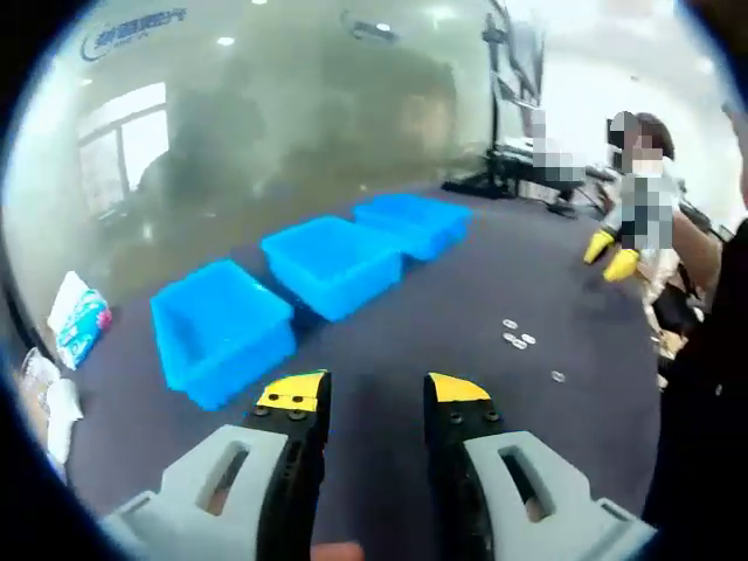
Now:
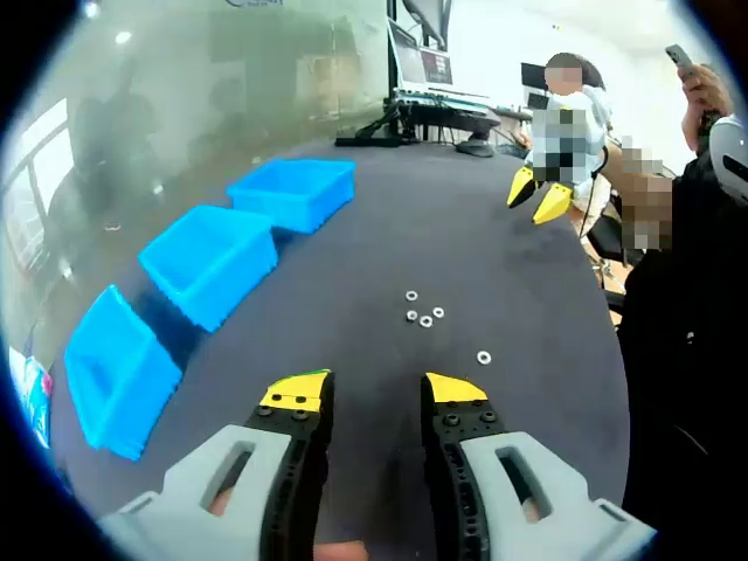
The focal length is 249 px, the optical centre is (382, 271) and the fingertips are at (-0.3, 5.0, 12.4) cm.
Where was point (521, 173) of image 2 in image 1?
[598, 235]
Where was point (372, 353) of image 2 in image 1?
[475, 361]
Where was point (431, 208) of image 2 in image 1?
[526, 259]
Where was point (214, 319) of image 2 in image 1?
[340, 312]
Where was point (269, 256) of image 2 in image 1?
[394, 273]
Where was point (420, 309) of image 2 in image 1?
[514, 333]
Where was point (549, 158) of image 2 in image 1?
[625, 225]
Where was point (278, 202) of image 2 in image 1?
[402, 230]
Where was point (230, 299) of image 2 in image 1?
[357, 300]
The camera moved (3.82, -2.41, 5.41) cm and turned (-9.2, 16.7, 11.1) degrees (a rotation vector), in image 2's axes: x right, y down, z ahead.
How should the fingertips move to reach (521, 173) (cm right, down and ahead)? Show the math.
In image 1: (598, 235)
Lens distortion: too large to triangulate
Depth by eye ≈ 24.1 cm
Right of the camera ≈ 16.3 cm
Down from the camera ≈ -11.5 cm
From the fingertips = (right, down, depth) − fingertips = (16.3, -11.5, 24.1) − (-0.3, 5.0, 12.4) = (16.6, -16.5, 11.7) cm
Would the fingertips close on that exact spot? no
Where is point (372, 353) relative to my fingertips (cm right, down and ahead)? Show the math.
In image 1: (475, 361)
Lens distortion: too large to triangulate
Depth by eye ≈ 16.9 cm
Right of the camera ≈ -0.7 cm
Down from the camera ≈ 5.8 cm
From the fingertips = (right, down, depth) − fingertips = (-0.7, 5.8, 16.9) − (-0.3, 5.0, 12.4) = (-0.4, 0.8, 4.5) cm
Would the fingertips close on that exact spot? no
